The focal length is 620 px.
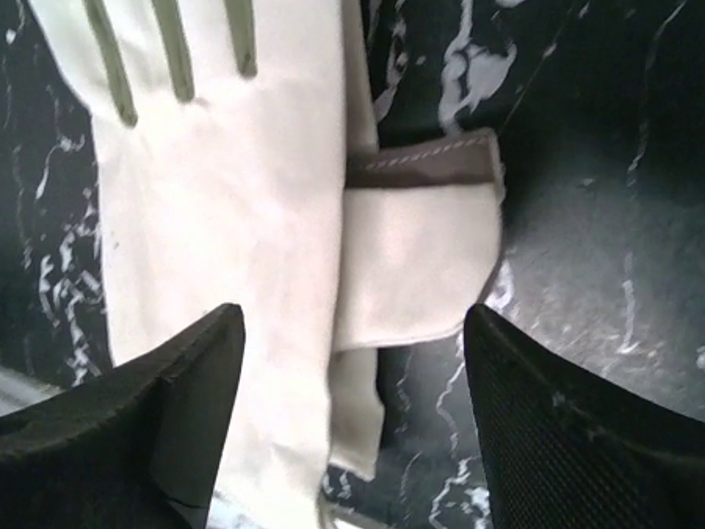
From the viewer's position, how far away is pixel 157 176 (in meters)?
0.251

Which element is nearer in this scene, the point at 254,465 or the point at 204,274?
the point at 254,465

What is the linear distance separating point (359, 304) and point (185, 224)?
9.2 cm

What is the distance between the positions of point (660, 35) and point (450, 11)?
0.065 metres

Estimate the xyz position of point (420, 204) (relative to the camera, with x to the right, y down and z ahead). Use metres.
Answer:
(0.022, -0.019, 0.193)

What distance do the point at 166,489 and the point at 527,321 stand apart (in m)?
0.159

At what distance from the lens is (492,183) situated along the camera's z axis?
18.6cm

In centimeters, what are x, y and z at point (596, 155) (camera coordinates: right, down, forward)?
(7.8, -3.5, 19.4)

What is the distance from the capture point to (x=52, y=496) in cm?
5.8

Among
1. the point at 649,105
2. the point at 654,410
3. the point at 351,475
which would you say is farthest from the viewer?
the point at 351,475

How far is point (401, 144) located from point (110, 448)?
170 millimetres

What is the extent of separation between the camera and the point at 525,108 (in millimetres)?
199

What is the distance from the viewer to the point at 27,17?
284mm

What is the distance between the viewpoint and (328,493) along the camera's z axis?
11.45 inches

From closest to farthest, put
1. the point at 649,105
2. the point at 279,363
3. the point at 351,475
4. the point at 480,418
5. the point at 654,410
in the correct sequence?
the point at 654,410 → the point at 480,418 → the point at 649,105 → the point at 279,363 → the point at 351,475

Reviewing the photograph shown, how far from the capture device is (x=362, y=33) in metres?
0.208

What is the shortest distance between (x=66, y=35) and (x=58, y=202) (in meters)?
0.095

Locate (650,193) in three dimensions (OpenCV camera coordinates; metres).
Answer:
(0.094, -0.022, 0.190)

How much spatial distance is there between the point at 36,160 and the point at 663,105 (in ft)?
0.936

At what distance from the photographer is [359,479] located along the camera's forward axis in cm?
27.9

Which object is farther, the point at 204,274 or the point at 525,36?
the point at 204,274

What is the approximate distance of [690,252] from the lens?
0.190 m

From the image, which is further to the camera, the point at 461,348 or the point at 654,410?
the point at 461,348
